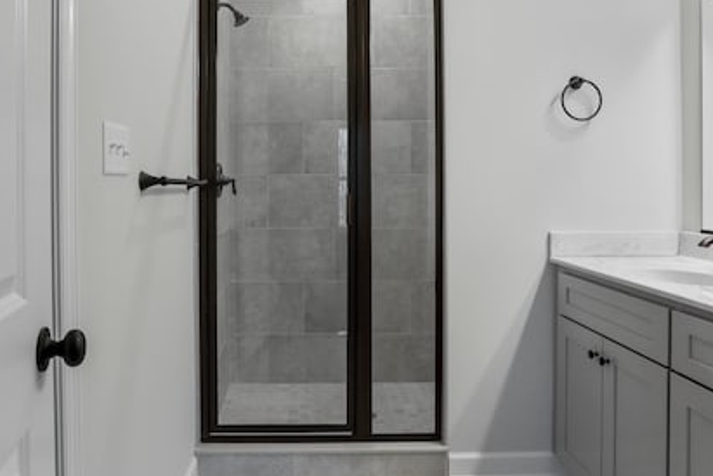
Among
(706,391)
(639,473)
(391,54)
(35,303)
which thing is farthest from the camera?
(391,54)

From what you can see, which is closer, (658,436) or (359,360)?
(658,436)

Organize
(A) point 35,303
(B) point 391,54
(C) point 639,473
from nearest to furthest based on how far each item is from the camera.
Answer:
(A) point 35,303 → (C) point 639,473 → (B) point 391,54

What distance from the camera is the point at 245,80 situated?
90.7 inches

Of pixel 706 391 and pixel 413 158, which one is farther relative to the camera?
pixel 413 158

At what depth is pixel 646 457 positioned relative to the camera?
5.82 feet

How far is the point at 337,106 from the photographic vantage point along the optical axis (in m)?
2.30

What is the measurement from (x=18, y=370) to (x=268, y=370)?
5.95 feet

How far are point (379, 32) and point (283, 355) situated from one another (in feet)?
4.83

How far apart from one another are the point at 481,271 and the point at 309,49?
46.5 inches

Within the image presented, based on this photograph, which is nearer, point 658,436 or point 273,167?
point 658,436

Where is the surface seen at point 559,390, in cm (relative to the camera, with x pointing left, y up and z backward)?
(-81, -61, -234)

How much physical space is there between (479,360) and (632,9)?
1.60m

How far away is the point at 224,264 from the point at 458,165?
42.5 inches

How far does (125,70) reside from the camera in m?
1.29

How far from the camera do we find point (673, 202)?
7.88 feet

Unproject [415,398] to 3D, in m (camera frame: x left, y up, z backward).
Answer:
(-0.25, -0.69, -2.47)

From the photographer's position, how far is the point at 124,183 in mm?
1295

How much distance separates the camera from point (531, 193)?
7.67 ft

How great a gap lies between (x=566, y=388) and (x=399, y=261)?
0.82 meters

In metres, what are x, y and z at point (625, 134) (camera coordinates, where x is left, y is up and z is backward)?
(-1.12, 0.44, -2.36)

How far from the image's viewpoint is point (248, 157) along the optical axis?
2.35m

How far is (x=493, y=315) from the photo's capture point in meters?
2.35
